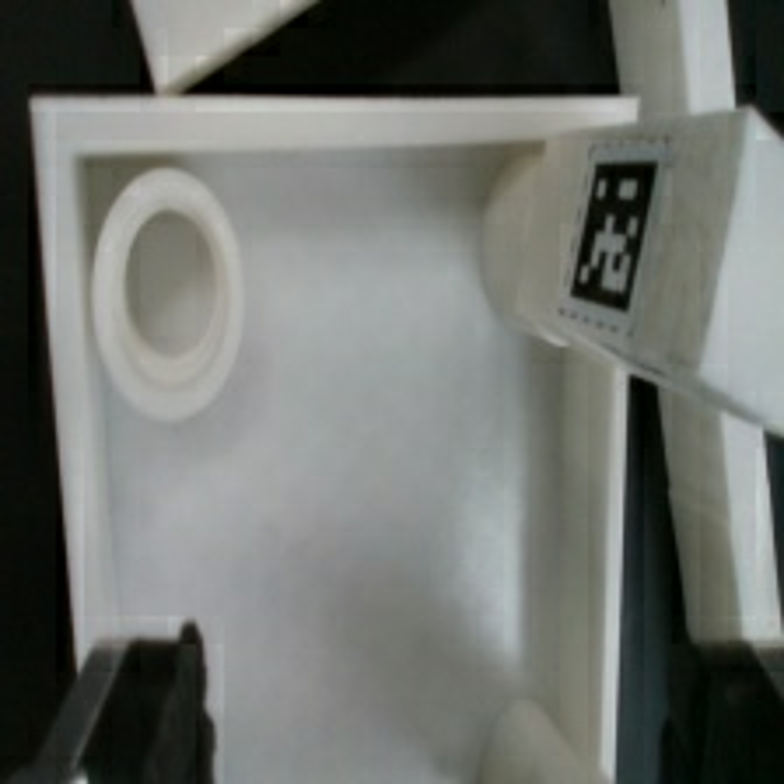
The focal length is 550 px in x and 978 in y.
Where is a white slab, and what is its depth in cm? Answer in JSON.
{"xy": [397, 519], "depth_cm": 18.7}
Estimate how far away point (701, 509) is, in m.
0.225
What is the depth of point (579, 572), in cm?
20.5
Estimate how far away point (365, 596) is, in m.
0.186
